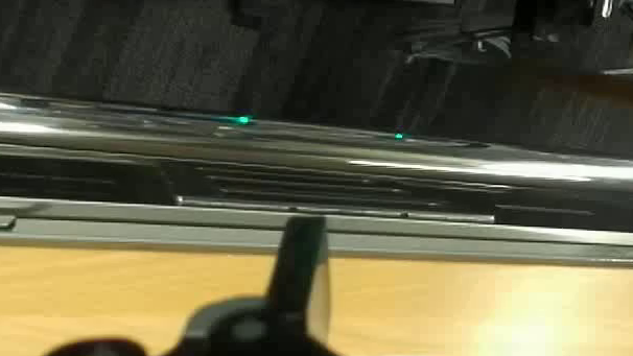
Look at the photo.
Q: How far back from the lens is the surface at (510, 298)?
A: The surface at (510, 298) has a depth from the camera of 0.414 m.
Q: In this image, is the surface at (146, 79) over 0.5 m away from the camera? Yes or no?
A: Yes
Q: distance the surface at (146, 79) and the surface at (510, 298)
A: From the surface at (146, 79) to the surface at (510, 298) it is 0.850 m.
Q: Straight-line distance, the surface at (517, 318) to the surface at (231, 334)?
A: Going straight from the surface at (517, 318) to the surface at (231, 334) covers 0.335 m.
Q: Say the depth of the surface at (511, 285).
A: Relative to the camera, the surface at (511, 285) sits at a depth of 0.414 m.
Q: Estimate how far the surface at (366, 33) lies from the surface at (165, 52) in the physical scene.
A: The distance separating the surface at (165, 52) and the surface at (366, 33) is roughly 0.301 m.
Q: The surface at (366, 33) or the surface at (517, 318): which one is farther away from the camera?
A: Comparing how far the surface at (366, 33) and the surface at (517, 318) are from the camera, the farther is the surface at (366, 33).
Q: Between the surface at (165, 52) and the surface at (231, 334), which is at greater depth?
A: Of the surface at (165, 52) and the surface at (231, 334), the more remote from the camera is the surface at (165, 52).
